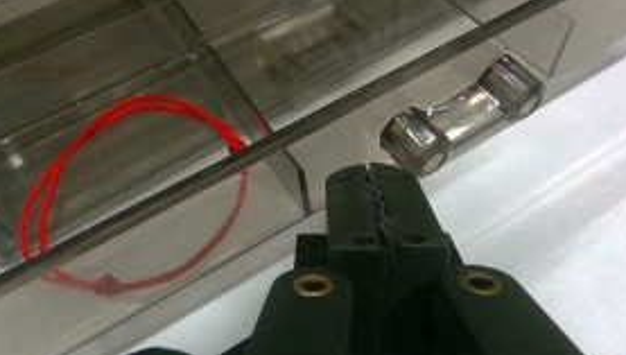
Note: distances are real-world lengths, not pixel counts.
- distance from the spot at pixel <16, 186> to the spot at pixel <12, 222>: 1.6 cm.
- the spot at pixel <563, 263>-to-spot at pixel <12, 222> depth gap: 2.5 cm.
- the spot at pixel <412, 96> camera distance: 9.7 cm.
